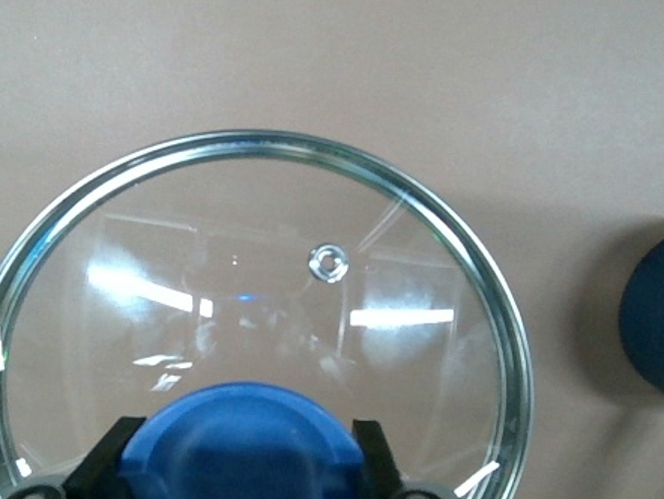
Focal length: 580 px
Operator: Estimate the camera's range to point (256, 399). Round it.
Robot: around 13 centimeters
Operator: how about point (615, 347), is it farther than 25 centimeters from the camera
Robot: yes
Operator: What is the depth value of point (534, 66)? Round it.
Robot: around 48 centimeters
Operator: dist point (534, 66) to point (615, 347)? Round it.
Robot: around 25 centimeters
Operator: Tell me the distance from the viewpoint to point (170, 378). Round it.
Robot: around 41 centimeters
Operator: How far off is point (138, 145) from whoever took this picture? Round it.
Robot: around 47 centimeters
